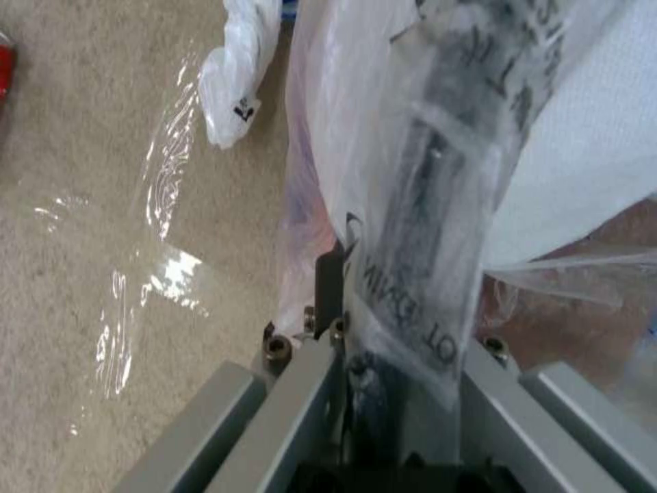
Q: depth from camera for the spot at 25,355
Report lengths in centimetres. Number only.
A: 34.6
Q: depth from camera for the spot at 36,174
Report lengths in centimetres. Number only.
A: 33.1
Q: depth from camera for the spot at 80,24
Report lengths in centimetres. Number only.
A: 32.2
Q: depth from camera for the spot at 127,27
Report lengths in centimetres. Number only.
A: 32.2
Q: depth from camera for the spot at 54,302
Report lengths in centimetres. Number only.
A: 34.1
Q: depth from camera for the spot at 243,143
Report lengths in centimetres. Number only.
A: 33.5
